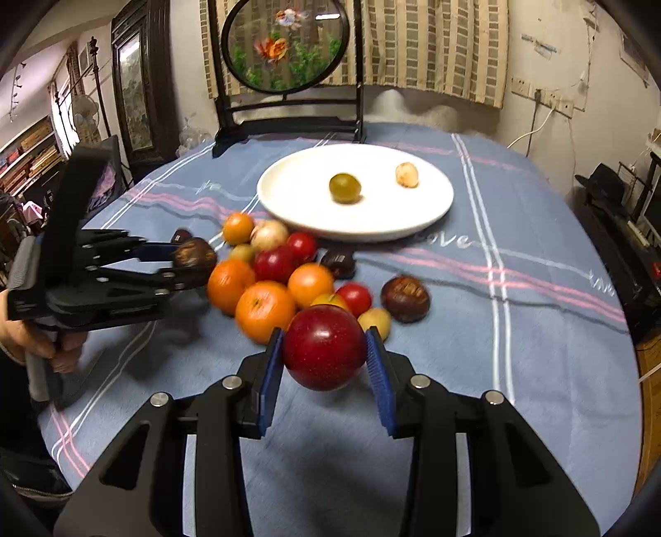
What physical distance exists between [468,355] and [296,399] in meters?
0.133

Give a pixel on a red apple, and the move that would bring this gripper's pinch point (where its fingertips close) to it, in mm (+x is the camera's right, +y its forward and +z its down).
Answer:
(324,364), offset (-2, -30, 2)

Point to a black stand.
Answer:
[285,46]

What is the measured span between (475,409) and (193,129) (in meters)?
1.825

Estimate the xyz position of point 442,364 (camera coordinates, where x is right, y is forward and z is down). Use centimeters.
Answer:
(8.6, 16.6, 7.1)

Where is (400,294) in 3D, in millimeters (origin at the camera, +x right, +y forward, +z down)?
(57, 193, 20)

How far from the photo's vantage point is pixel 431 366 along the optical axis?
16.6 cm

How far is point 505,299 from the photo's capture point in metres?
0.194

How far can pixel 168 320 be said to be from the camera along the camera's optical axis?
203 millimetres

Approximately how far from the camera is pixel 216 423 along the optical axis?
0.180 feet

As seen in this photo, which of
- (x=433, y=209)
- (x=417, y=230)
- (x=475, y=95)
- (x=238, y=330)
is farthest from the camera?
(x=475, y=95)

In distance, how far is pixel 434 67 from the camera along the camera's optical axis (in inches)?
27.94

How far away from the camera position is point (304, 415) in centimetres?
14.7

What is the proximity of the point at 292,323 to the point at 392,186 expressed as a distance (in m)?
0.300

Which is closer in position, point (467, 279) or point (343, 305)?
point (343, 305)

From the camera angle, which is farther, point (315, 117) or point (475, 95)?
point (475, 95)

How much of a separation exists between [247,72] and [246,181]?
0.319 m

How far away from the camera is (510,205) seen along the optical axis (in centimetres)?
29.9

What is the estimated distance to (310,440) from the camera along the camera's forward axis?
0.439 ft
